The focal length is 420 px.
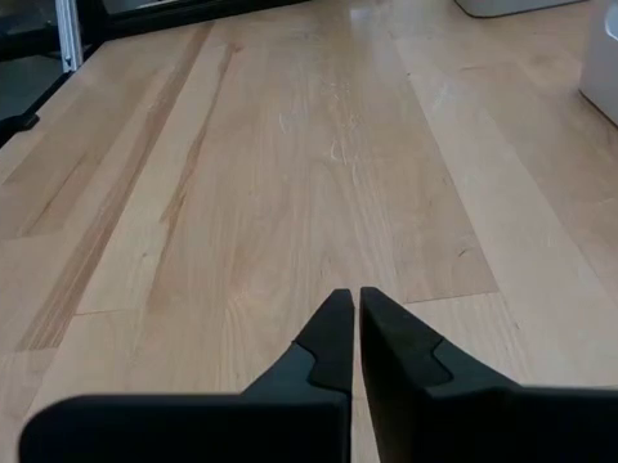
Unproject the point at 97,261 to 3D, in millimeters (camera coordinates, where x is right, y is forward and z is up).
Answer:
(-139, 274, -20)

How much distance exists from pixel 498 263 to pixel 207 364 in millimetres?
157

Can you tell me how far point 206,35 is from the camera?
0.586 m

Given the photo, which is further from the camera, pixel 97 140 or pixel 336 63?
pixel 336 63

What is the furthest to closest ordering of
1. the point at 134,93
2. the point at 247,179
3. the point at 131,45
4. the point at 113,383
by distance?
the point at 131,45, the point at 134,93, the point at 247,179, the point at 113,383

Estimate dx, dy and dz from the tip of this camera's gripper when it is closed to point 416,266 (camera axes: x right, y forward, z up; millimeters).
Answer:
(46, 115, 0)

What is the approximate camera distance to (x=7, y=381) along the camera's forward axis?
0.713ft

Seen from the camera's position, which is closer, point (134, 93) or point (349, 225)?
point (349, 225)

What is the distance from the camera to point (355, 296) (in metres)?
0.209

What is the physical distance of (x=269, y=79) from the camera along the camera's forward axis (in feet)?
1.434

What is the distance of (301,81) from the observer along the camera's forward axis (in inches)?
16.47

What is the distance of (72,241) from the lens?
29.5 cm

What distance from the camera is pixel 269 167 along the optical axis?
31.8 cm

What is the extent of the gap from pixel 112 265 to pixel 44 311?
46mm

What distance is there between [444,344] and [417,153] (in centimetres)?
24.3

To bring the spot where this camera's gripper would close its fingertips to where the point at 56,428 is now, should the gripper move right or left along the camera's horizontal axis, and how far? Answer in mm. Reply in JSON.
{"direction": "left", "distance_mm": 33}

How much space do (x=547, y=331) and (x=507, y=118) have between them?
0.602 ft

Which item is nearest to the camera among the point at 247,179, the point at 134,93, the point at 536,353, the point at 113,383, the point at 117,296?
the point at 536,353

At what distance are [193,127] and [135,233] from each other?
0.457 feet

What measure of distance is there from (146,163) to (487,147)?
27.1 centimetres

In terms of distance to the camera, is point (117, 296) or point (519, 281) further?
point (117, 296)

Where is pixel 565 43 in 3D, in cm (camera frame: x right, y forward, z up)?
(23.6, 37.9, 17.4)

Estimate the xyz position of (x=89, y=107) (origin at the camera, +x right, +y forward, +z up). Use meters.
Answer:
(-0.247, 0.469, 0.140)

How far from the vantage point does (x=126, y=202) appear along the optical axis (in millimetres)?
318

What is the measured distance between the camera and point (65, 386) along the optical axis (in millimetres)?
209

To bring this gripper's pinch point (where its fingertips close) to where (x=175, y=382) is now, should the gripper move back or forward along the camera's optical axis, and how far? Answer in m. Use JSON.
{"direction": "forward", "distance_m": 0.091}

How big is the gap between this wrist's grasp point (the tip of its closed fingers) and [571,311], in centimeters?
13.6
